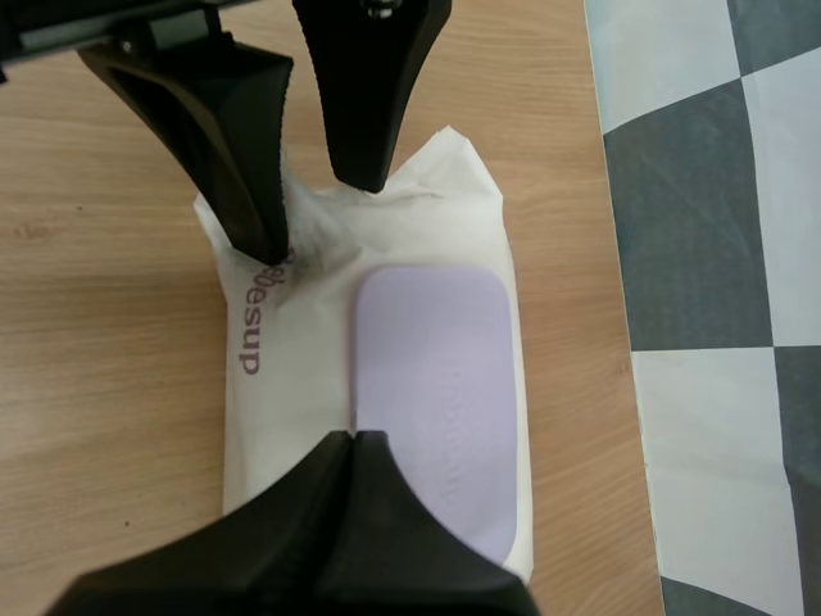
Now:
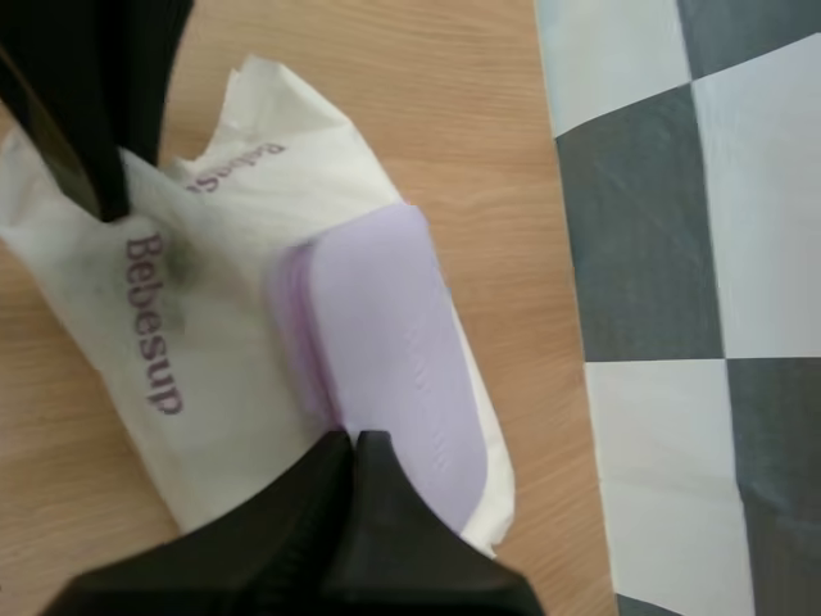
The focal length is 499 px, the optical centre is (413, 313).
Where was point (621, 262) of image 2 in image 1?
[668, 254]
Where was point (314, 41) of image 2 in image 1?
hidden
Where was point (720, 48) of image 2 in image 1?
[771, 43]
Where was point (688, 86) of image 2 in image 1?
[738, 82]
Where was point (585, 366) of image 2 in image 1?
[631, 354]
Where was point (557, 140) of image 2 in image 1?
[605, 137]
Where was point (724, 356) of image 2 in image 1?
[772, 344]
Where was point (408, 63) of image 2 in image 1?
[465, 67]
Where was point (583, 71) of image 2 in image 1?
[631, 69]
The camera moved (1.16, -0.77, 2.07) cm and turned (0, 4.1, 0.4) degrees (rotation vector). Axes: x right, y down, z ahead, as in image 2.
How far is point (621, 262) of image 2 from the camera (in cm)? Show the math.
Same point in image 1: (668, 254)
Lens distortion: small
Without the rotation = (668, 254) rotated by (0, -4.1, -0.4) degrees = (624, 254)
Parallax in y = 254 - 262 = -8 px, too small to triangulate
Estimated depth ~ 31.0 cm
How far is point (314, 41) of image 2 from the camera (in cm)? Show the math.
Same point in image 1: hidden, so can't triangulate
Estimated depth ~ 23.7 cm
